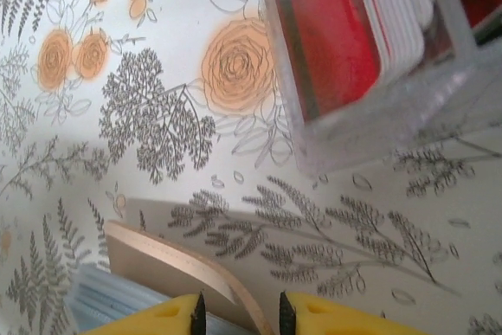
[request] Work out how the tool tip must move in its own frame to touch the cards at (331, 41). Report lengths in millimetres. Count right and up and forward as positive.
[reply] (+18, +68, +6)
